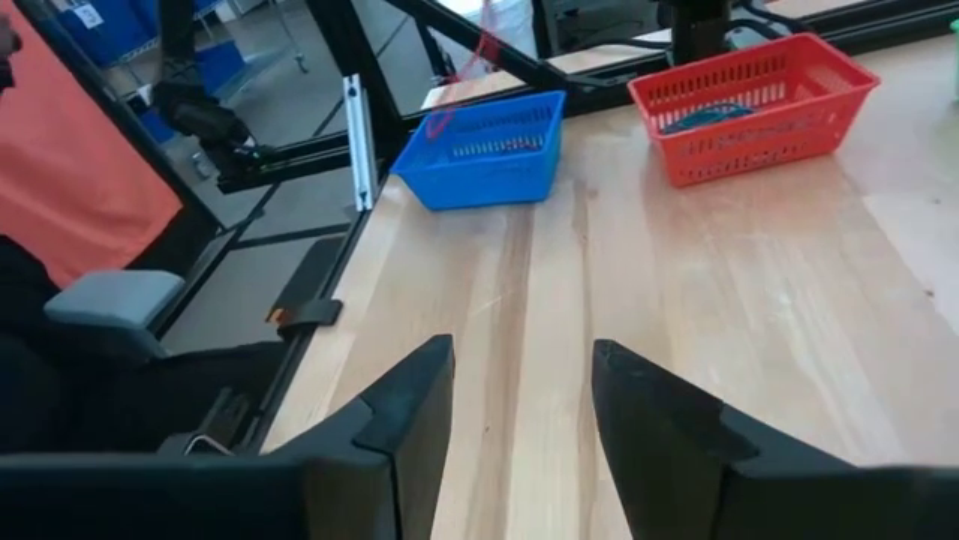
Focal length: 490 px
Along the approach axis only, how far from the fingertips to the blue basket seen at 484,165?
0.335 m.
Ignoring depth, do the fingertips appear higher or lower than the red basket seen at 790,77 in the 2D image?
Lower.
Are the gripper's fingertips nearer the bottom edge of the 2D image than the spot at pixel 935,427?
No.
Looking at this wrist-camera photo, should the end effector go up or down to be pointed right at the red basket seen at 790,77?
Up.
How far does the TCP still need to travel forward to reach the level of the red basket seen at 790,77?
0.361 m.
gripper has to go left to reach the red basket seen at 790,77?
No.
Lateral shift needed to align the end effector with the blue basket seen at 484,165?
0.008 m to the left.
